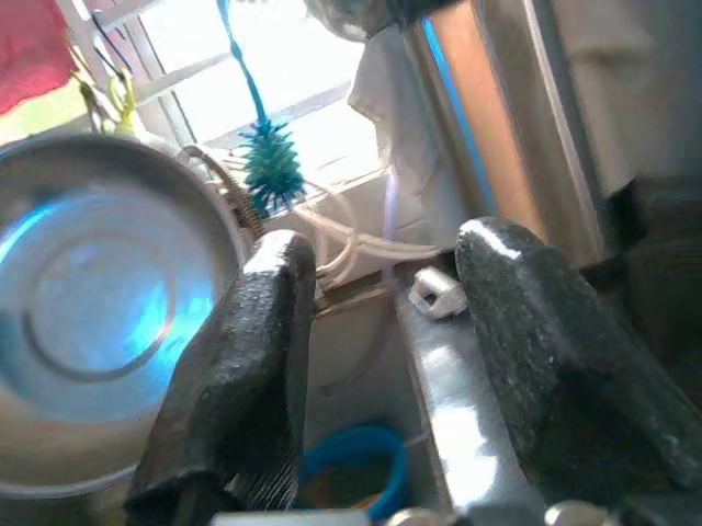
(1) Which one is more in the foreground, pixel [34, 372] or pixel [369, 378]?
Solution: pixel [34, 372]
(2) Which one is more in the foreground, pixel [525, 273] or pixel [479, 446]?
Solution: pixel [525, 273]
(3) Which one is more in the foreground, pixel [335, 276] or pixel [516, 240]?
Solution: pixel [516, 240]
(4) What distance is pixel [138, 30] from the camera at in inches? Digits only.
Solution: 23.5
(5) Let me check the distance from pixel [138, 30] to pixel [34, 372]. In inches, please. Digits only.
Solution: 20.9
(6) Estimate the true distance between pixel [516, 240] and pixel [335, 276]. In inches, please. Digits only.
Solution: 13.7
